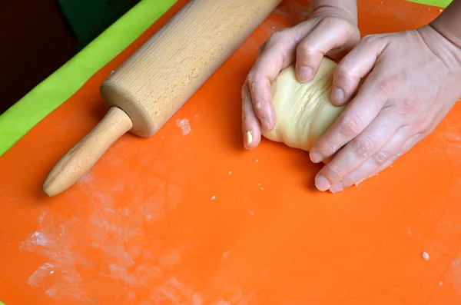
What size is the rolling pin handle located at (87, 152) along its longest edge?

9.7 cm

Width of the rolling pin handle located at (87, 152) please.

2.3 cm

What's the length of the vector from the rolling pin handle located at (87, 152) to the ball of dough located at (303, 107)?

18.9 cm

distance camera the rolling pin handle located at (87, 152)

58.1 cm

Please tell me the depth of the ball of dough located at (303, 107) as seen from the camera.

58.8 cm

